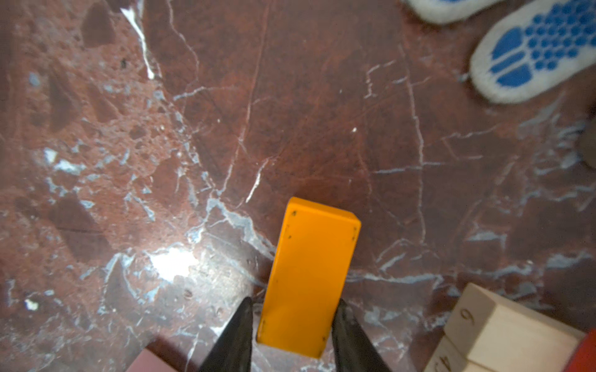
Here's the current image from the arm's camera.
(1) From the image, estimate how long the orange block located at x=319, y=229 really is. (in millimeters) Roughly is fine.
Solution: around 58 mm
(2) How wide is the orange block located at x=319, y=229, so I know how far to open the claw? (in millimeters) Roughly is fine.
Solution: around 29 mm
